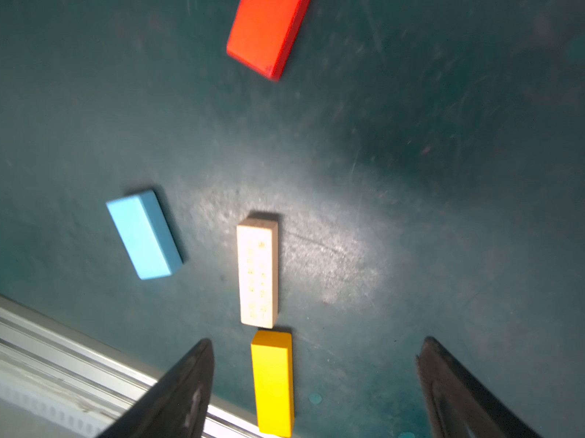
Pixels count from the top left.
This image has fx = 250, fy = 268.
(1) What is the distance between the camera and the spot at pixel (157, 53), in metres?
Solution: It's about 0.157 m away.
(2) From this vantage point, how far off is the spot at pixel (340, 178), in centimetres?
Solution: It's about 15.7 cm away.
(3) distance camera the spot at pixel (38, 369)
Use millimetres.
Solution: I'd say 272 mm.
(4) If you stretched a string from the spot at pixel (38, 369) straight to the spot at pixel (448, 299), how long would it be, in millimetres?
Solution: My estimate is 395 mm.
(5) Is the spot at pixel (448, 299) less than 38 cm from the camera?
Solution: yes
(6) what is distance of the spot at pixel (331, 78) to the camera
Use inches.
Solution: Close to 5.5 in.
